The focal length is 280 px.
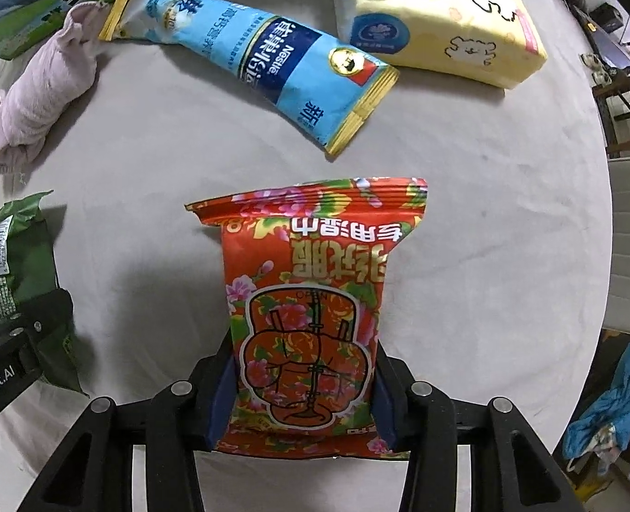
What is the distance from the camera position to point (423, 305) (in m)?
0.12

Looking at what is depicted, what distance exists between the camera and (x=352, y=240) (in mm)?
82

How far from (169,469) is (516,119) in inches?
8.36

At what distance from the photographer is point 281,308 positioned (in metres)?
0.08

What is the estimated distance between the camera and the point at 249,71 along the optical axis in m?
0.11

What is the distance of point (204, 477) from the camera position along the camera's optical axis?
11.4 centimetres

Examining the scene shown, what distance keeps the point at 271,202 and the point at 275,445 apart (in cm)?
8.6

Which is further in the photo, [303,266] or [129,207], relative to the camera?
[129,207]

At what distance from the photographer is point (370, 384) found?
85 mm

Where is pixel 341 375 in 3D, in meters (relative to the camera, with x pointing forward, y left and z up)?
(0.084, -0.009, -0.038)

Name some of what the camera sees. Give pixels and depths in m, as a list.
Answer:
- red floral packet [307, 317]: 0.083 m

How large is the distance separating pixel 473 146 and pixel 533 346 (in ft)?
0.38

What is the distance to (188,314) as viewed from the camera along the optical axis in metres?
0.11

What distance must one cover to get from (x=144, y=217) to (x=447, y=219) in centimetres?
13.7

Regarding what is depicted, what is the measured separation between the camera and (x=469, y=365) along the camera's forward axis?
0.12 metres

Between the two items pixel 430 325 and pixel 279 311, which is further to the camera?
pixel 430 325

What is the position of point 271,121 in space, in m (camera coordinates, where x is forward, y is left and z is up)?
(0.116, 0.019, 0.060)
